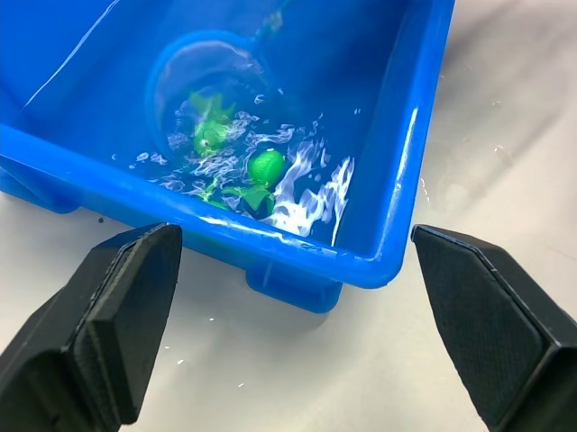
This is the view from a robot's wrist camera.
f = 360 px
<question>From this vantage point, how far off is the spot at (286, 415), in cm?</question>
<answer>15.9 cm</answer>
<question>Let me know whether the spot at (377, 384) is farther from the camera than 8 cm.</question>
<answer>yep</answer>
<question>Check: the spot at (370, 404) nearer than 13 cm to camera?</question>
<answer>nope</answer>
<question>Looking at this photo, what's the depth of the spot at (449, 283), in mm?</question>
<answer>83 mm</answer>
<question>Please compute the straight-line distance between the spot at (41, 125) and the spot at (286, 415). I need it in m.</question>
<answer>0.190 m</answer>
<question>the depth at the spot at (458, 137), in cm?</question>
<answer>25.3 cm</answer>
